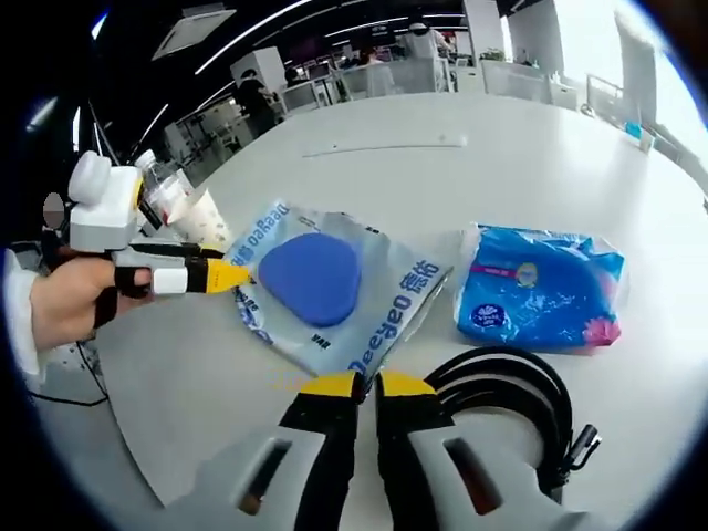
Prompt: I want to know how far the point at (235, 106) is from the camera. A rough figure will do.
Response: 320 cm

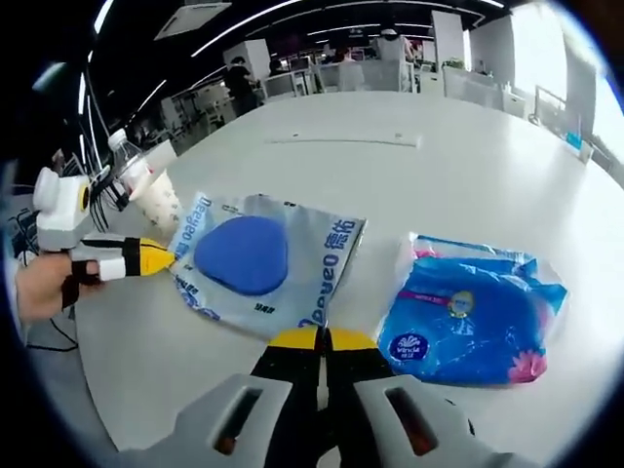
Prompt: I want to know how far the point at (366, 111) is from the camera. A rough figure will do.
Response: 44 cm

